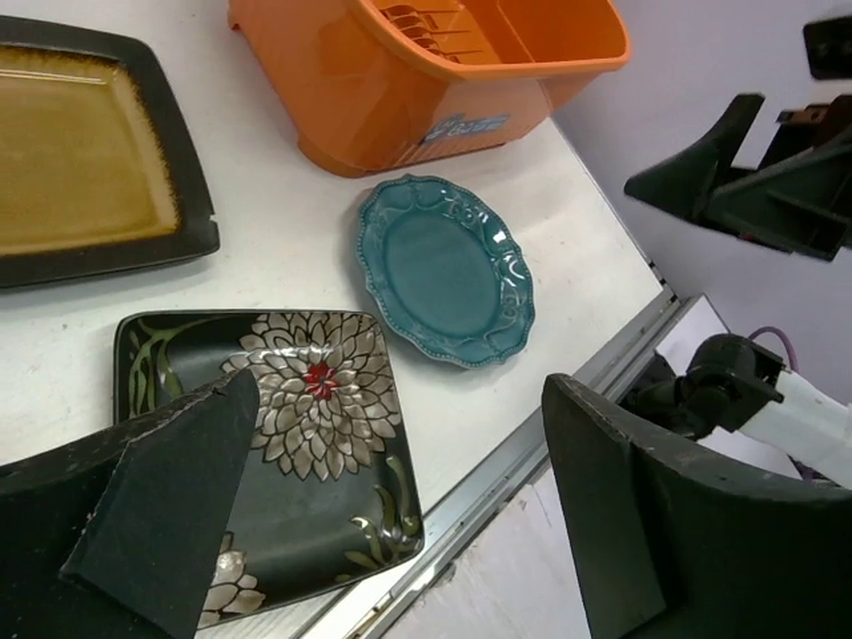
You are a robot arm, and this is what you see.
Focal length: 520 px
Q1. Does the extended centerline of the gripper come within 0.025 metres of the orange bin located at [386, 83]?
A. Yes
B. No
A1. B

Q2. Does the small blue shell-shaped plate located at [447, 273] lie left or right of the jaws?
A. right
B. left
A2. A

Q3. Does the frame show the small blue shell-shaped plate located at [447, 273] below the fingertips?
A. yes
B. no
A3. B

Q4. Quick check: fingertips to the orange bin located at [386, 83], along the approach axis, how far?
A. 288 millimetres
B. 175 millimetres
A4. A

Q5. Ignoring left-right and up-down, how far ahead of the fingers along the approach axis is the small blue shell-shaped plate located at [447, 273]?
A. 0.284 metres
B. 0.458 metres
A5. A

